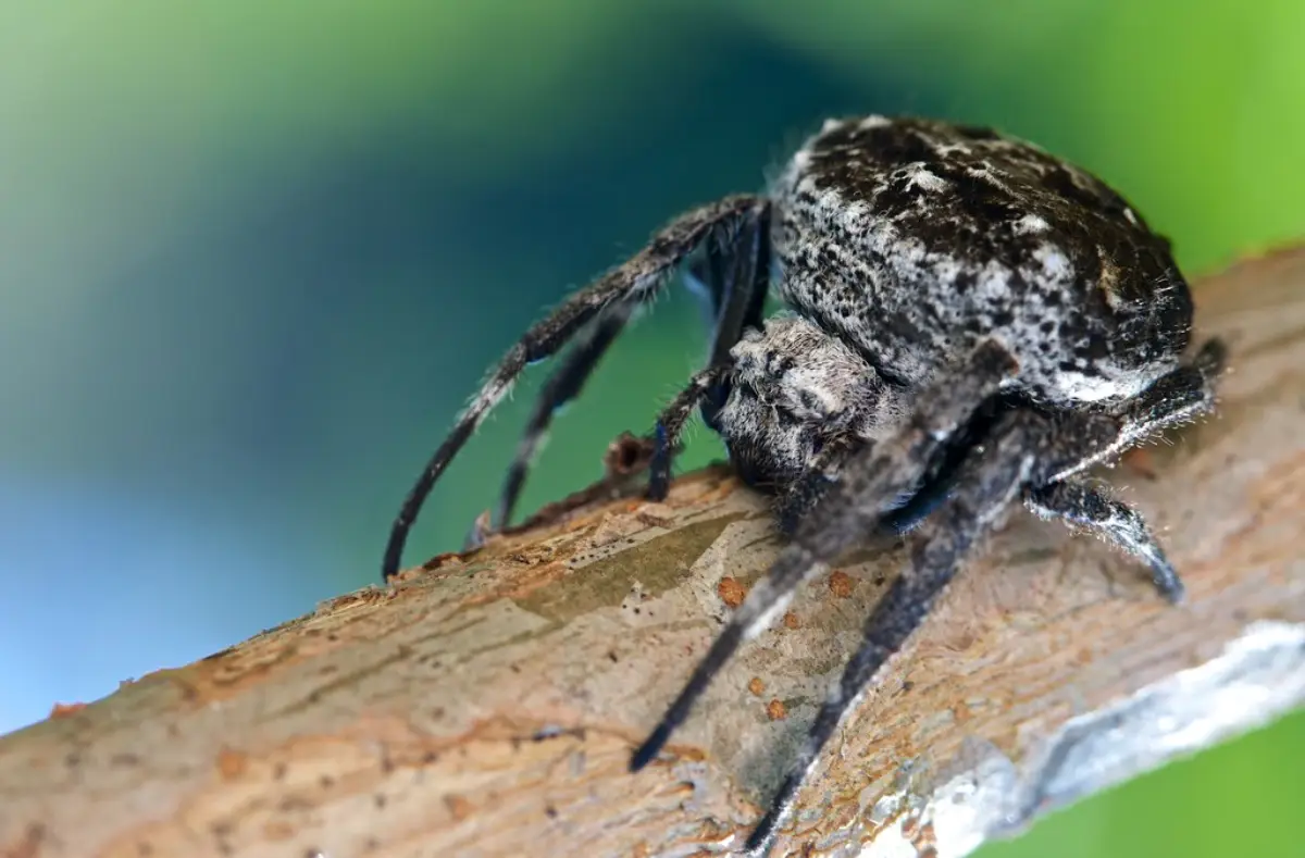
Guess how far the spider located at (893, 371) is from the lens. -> around 1.7 inches
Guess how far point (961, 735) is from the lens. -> around 1.6 inches
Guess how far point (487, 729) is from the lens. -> around 1.4 inches
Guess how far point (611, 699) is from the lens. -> around 1.4 inches
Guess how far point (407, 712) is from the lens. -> around 1.3 inches
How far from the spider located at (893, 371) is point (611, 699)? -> around 0.5 inches
